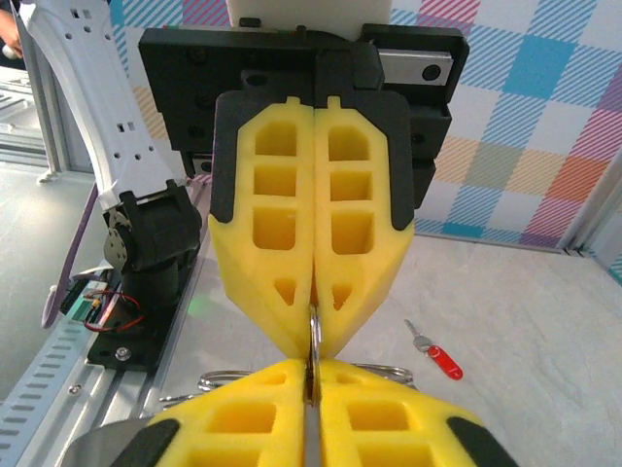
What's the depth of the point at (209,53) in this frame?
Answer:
11.0 cm
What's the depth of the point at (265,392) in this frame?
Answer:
7.3 cm
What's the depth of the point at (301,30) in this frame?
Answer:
12.2 cm
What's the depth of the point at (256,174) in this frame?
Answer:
9.6 cm
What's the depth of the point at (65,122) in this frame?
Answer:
63.1 cm
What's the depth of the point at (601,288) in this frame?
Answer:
64.5 cm
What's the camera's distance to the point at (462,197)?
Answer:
75.0 cm
